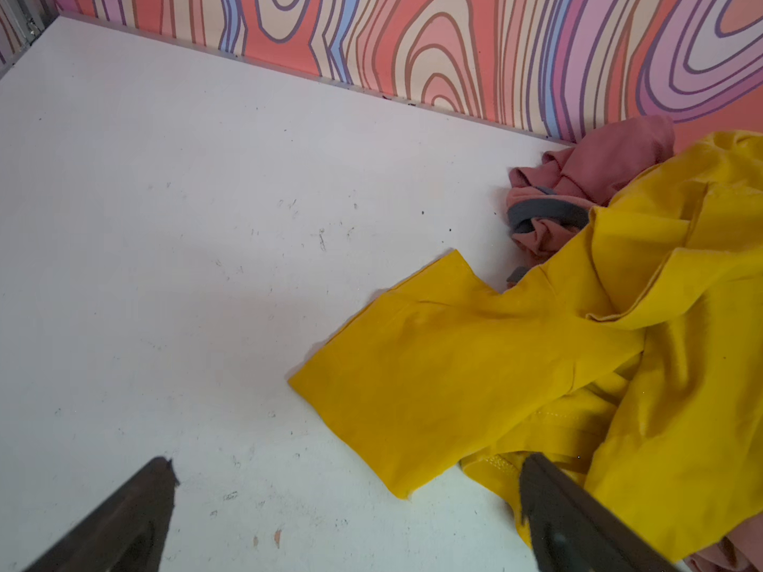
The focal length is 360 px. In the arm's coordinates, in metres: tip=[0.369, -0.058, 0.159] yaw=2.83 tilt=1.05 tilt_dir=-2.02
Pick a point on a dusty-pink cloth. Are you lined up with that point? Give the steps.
Dusty-pink cloth: at (759, 565)
Where the gripper would land if it went straight down: (287, 505)
Offset right in the picture ≈ 0.252 m
Offset up in the picture ≈ -0.030 m
Picture right, in the arm's axes = (cos(yaw), sin(yaw)) = (cos(2.83), sin(2.83)) = (-0.952, 0.307)
Picture up, in the arm's axes = (-sin(yaw), cos(yaw)) = (-0.307, -0.952)
Move = offset right * picture right + offset up * picture up = 0.252 * (-0.952, 0.307) + (-0.030) * (-0.307, -0.952) = (-0.231, 0.106) m
Goal = tip + move = (0.369, -0.058) + (-0.231, 0.106) = (0.138, 0.048) m
Distance to move = sqrt((-0.231)^2 + 0.106^2) = 0.254 m
Lined up (within 0.02 m)? 0.254 >= 0.02, so no
